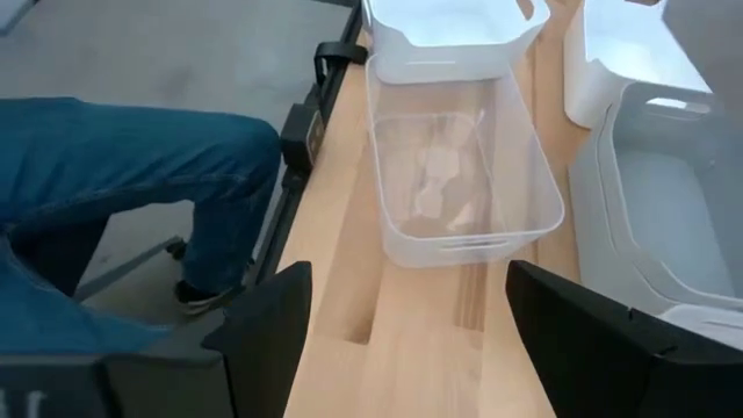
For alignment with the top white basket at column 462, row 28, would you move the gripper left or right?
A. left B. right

B

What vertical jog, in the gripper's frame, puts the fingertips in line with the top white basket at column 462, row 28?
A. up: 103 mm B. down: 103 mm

A

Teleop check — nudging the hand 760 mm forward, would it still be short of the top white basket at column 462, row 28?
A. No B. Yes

A

